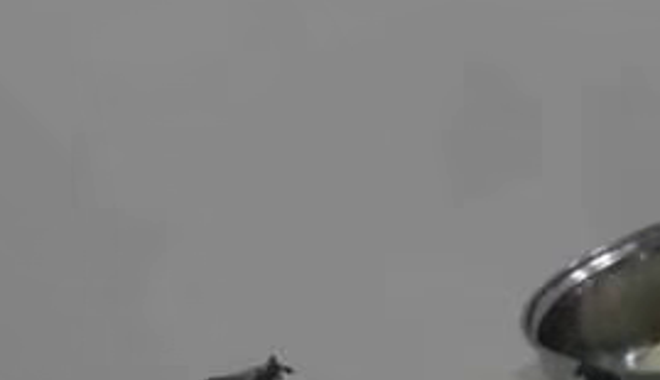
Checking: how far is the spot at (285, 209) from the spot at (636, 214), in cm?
30.4 cm
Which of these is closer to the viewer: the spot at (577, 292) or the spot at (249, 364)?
the spot at (577, 292)
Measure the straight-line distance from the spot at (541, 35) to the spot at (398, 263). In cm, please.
22.8 cm
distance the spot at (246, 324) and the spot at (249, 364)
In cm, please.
3.5 cm
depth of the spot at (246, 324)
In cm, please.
70.5 cm
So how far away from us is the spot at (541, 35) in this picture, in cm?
66.8 cm
